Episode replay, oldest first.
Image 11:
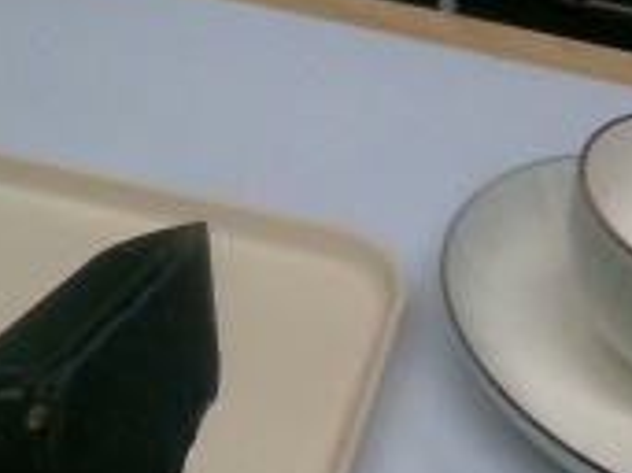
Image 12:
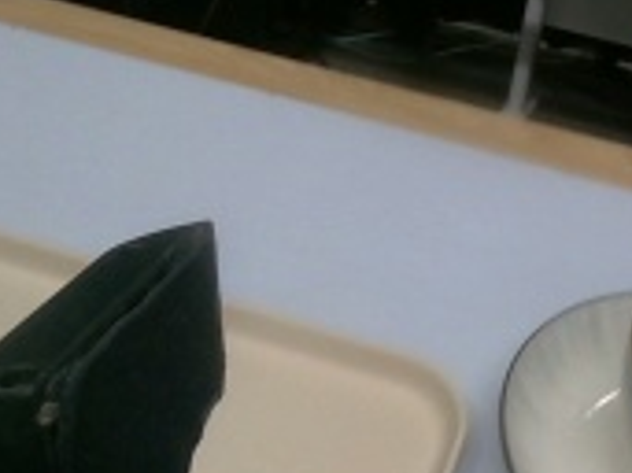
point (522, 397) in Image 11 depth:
9.3 inches
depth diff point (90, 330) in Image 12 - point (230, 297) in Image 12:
-11.8 inches
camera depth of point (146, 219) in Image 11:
12.8 inches
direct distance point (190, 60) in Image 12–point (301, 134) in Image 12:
6.3 inches
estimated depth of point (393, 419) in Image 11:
10.0 inches
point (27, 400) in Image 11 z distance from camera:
2.6 inches
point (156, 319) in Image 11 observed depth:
3.3 inches
